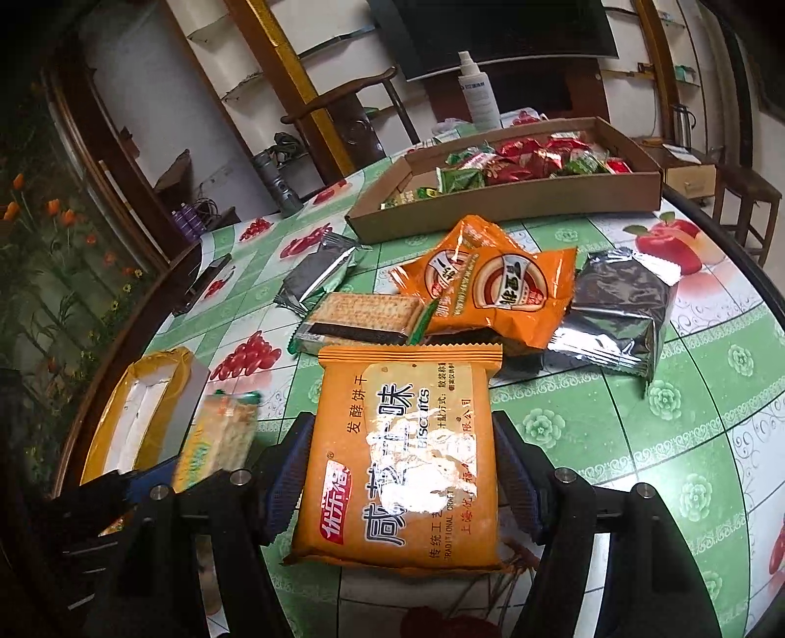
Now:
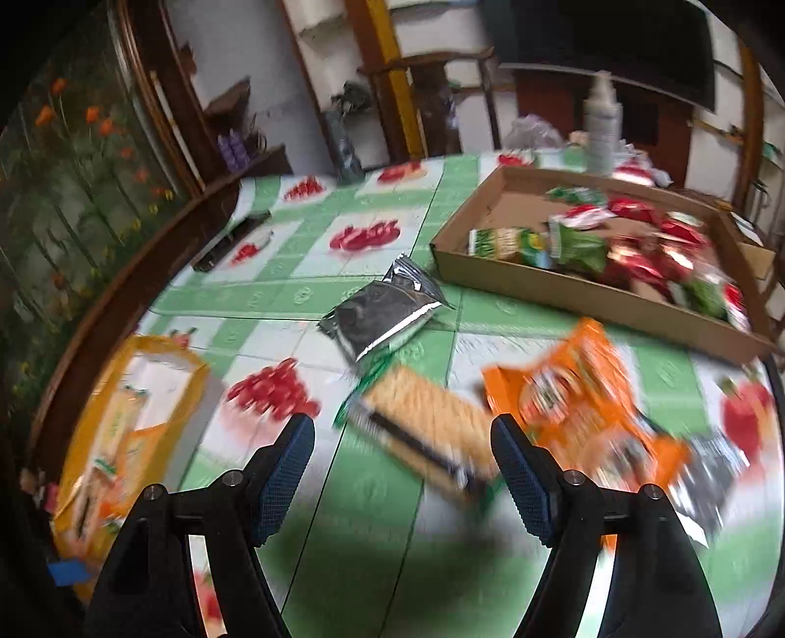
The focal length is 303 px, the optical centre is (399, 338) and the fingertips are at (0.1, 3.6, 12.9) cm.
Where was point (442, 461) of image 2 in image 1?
[366, 334]
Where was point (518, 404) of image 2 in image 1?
[426, 288]
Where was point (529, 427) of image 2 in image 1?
[435, 299]
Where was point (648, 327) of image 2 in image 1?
[538, 212]
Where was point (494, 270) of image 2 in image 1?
[395, 216]
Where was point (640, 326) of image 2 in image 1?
[529, 214]
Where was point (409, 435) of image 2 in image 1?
[339, 326]
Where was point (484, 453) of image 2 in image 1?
[398, 320]
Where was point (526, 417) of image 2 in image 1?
[433, 295]
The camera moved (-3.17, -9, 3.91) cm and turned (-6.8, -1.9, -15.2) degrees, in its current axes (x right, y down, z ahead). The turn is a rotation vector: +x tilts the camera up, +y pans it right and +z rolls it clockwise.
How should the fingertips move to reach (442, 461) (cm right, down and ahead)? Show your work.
Same point in image 1: (366, 334)
Lens distortion: small
With the camera's turn undone = (366, 334) rotated by (6.8, 1.9, 15.2) degrees = (383, 291)
Parallax in y = 291 - 461 = -170 px
Pixels from centre = 291 - 338 = -47 px
Depth = (focal length × move down - pixels from centre × move ahead) / parallax = (303 × (-9) - (-47) × 3.91) / (-170) = (-2727 - (-183.77)) / (-170) = -2543.23 / (-170) = 15.0 cm
Right of the camera ≈ 2.2 cm
Down from the camera ≈ 6.5 cm
From the fingertips = (right, down, depth) - fingertips = (2.2, 6.5, 15.0) - (0.1, 3.6, 12.9) = (2.1, 2.9, 2.1) cm
Between the fingers? no
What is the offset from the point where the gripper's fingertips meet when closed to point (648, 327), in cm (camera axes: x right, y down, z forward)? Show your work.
Same point in image 1: (538, 212)
Lens distortion: too large to triangulate
Depth by eye ≈ 16.2 cm
Right of the camera ≈ 17.8 cm
Down from the camera ≈ -0.8 cm
From the fingertips = (right, down, depth) - fingertips = (17.8, -0.8, 16.2) - (0.1, 3.6, 12.9) = (17.7, -4.4, 3.3) cm
Between the fingers? no
